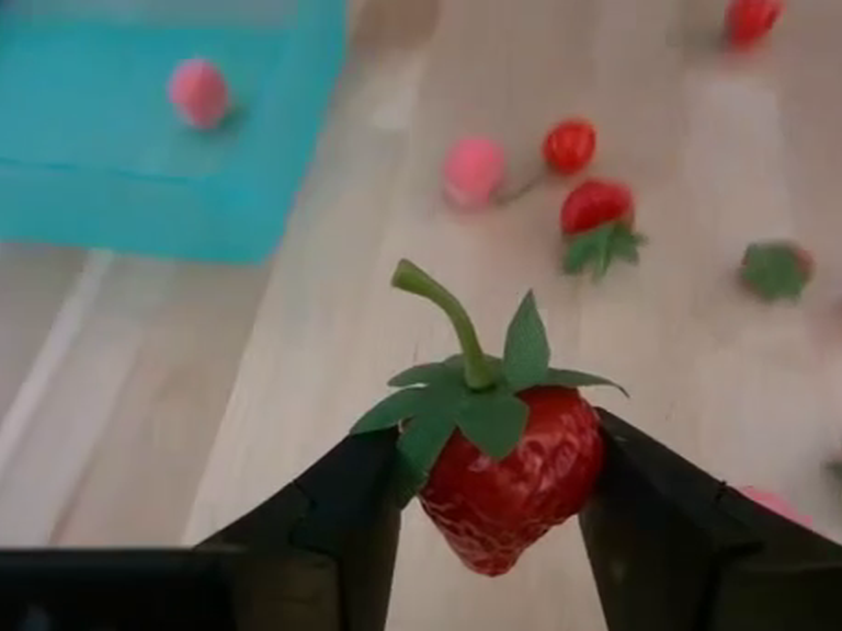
If the red fruit seen at [570, 140] is the target, which direction of camera turn would worsen the aim, right or left? Answer in JSON.
=> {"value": "left"}
With view-space z negative in front of the camera, would the red fruit seen at [570, 140] or the red strawberry seen at [500, 449] have a z of greater magnitude? Answer the red strawberry seen at [500, 449] or the red fruit seen at [570, 140]. Answer in JSON.
=> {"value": "the red fruit"}
If the red fruit seen at [570, 140] gets picked up only if it is not closer to the camera than the red strawberry seen at [500, 449], does the red fruit seen at [570, 140] get picked up? Answer in JSON.
=> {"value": "yes"}
